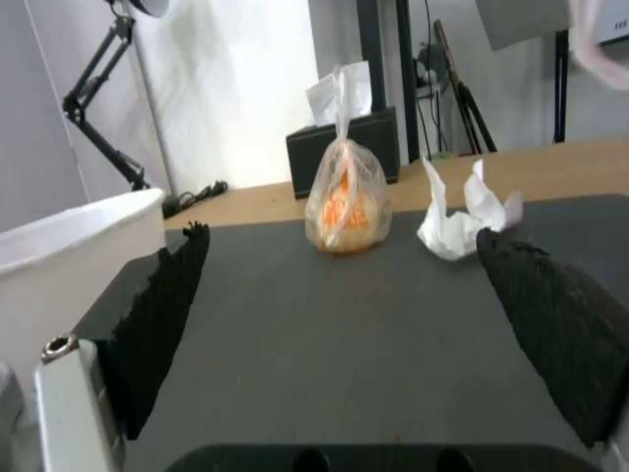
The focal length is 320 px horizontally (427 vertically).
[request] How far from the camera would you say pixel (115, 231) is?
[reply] around 26.5 centimetres
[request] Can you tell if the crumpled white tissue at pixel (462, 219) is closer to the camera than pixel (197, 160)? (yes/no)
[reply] yes
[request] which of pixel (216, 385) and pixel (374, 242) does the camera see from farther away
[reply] pixel (374, 242)
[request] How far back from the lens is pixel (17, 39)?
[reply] around 96.9 centimetres
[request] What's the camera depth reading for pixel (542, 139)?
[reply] around 241.5 centimetres
